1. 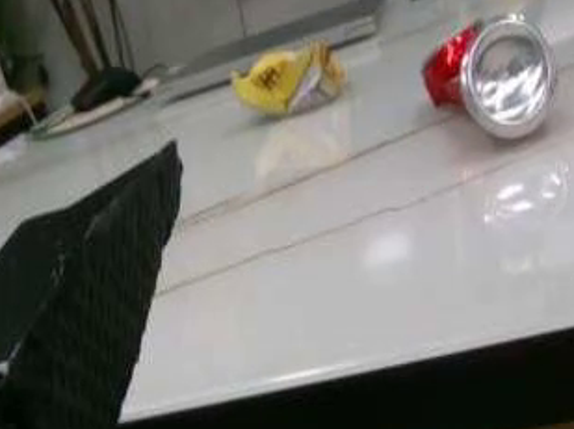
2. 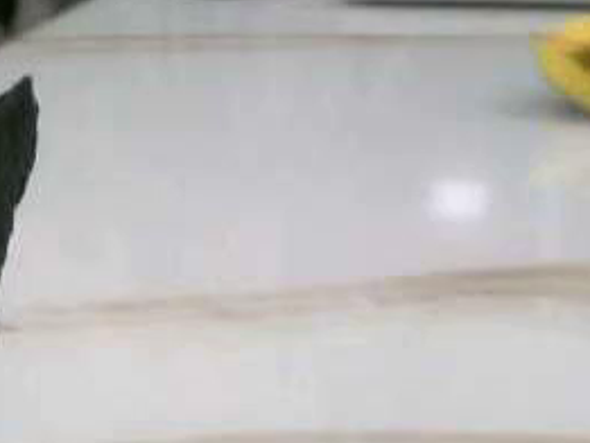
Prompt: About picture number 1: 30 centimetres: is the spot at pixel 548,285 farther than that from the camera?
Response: no

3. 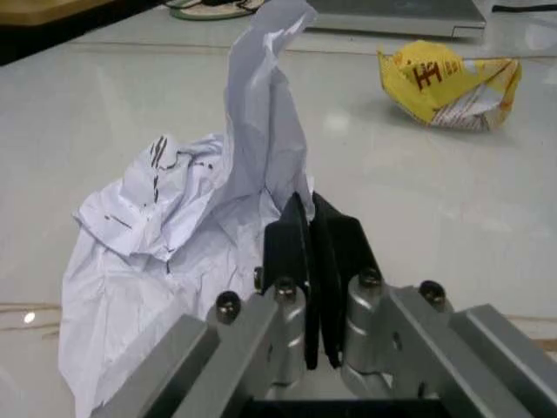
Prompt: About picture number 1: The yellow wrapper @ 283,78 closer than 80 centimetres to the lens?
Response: yes

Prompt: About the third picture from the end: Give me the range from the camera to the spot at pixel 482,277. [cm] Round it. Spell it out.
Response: twenty-five centimetres

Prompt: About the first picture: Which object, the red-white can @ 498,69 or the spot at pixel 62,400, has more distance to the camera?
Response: the red-white can @ 498,69

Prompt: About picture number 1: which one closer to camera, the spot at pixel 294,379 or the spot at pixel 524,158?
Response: the spot at pixel 294,379

